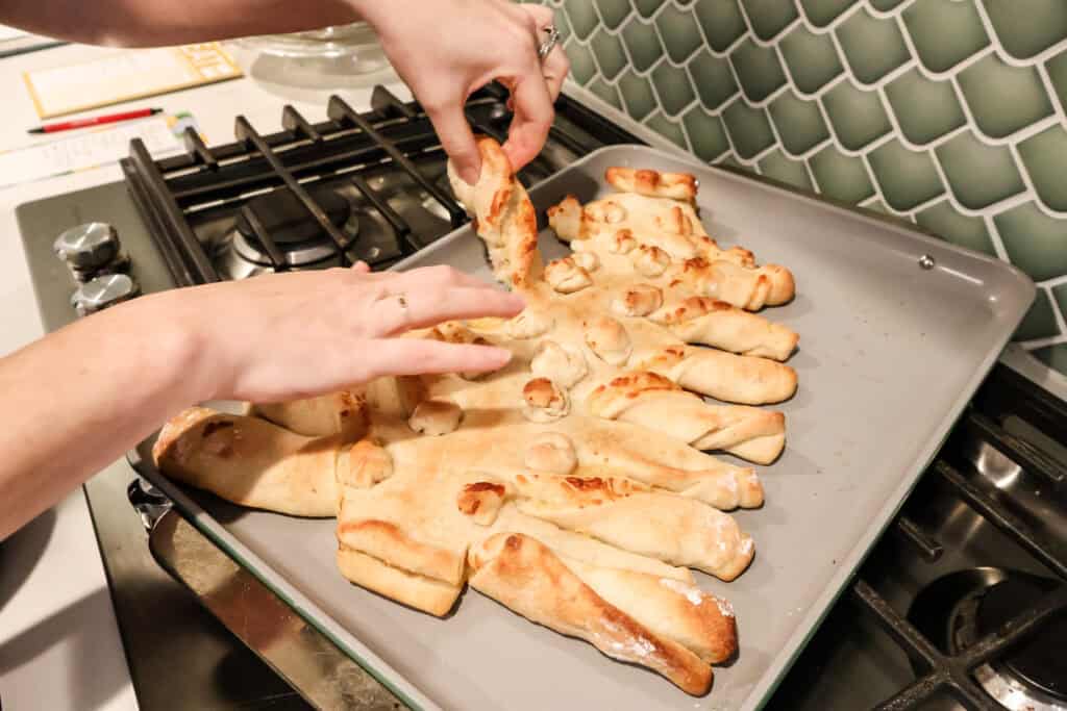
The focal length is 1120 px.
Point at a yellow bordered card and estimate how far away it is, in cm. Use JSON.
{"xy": [127, 77], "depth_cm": 100.4}
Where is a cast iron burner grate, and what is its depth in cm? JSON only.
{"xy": [314, 182], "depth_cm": 84.9}
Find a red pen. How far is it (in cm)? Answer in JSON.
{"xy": [95, 121], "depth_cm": 94.4}
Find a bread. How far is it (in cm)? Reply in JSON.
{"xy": [551, 433], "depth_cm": 62.2}
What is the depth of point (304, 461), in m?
0.59
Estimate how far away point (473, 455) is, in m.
0.61
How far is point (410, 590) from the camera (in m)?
0.56
